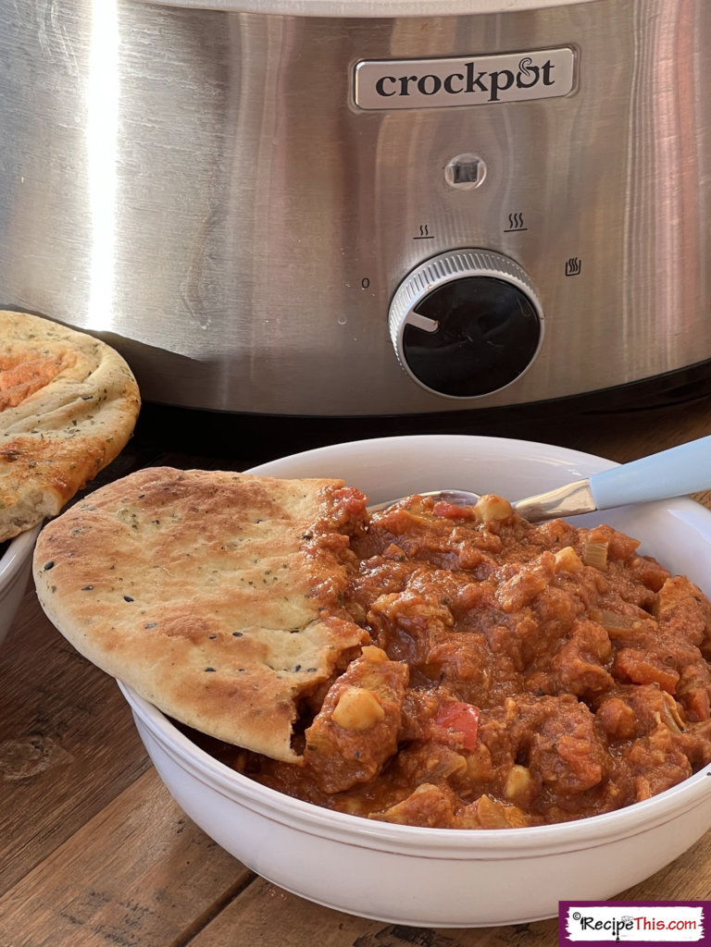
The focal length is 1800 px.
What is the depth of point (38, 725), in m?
0.637
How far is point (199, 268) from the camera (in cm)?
68.3
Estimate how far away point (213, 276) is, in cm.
68.3
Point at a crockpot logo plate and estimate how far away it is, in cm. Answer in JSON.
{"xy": [464, 79], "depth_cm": 63.4}
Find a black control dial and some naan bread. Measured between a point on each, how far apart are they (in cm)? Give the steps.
Black control dial: at (466, 322), depth ≈ 68.0 cm
Naan bread: at (207, 595), depth ≈ 58.2 cm
Gap in the image plane ≈ 13.1 cm
Depth gap = 68.0 − 58.2 = 9.8 cm
Distance = √(gap in the image plane² + depth gap²) = √(13.1² + 9.8²) = 16.4 cm
